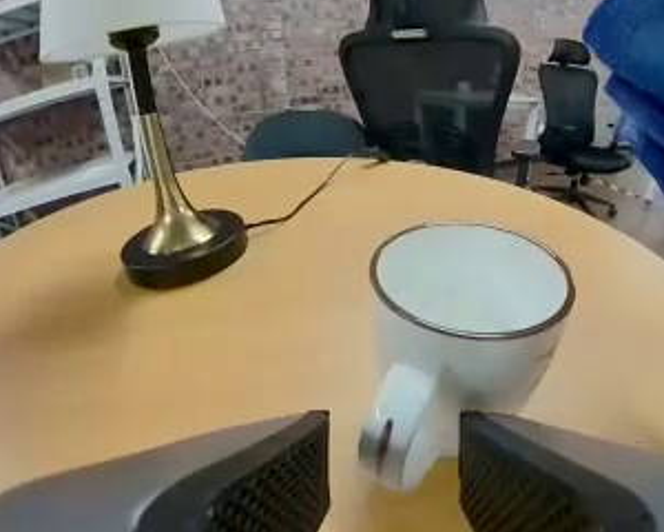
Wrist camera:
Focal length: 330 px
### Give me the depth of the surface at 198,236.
32.0 centimeters

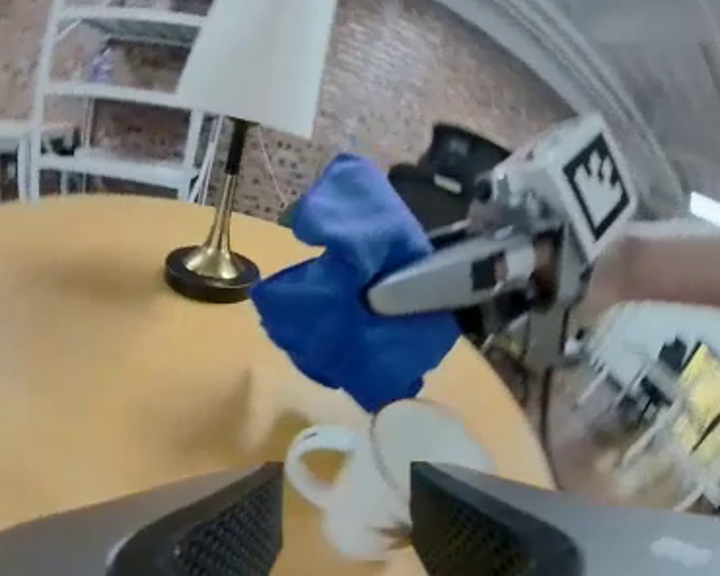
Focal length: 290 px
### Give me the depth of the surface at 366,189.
18.0 centimeters

